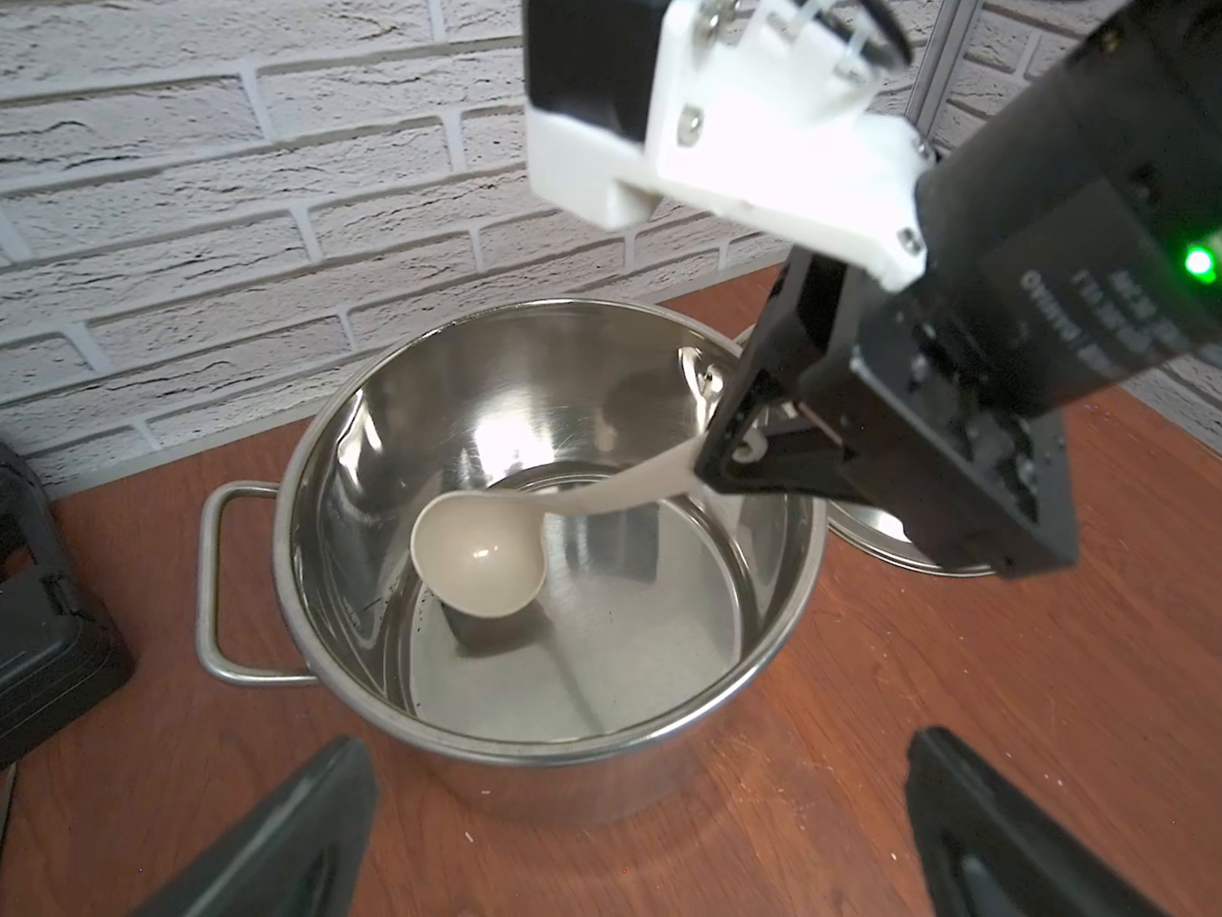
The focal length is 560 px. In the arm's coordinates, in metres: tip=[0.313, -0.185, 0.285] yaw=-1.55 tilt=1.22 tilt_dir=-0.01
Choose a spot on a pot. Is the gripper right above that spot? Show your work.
Pot: at (552, 706)
Spot straight below the gripper: (611, 912)
Error right in the image ~ -0.040 m
Error up in the image ~ 0.096 m
Image right, in the arm's axes = (cos(yaw), sin(yaw)) = (cos(-1.55), sin(-1.55)) = (0.021, -1.000)
Image up, in the arm's axes = (-sin(yaw), cos(yaw)) = (1.000, 0.021)
Move = error right * image right + error up * image up = -0.040 * (0.021, -1.000) + 0.096 * (1.000, 0.021) = (0.095, 0.042) m
Target = tip + move = (0.313, -0.185) + (0.095, 0.042) = (0.408, -0.143) m
Distance to move = sqrt(0.095**2 + 0.042**2) = 0.104 m
Lined up (within 0.02 m)? 0.104 >= 0.02, so no
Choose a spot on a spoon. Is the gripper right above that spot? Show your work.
Spoon: at (475, 532)
Spot straight below the gripper: (611, 912)
Error right in the image ~ -0.093 m
Error up in the image ~ 0.172 m
Image right, in the arm's axes = (cos(yaw), sin(yaw)) = (cos(-1.55), sin(-1.55)) = (0.021, -1.000)
Image up, in the arm's axes = (-sin(yaw), cos(yaw)) = (1.000, 0.021)
Move = error right * image right + error up * image up = -0.093 * (0.021, -1.000) + 0.172 * (1.000, 0.021) = (0.170, 0.097) m
Target = tip + move = (0.313, -0.185) + (0.170, 0.097) = (0.483, -0.088) m
Distance to move = sqrt(0.170**2 + 0.097**2) = 0.196 m
Lined up (within 0.02 m)? 0.196 >= 0.02, so no
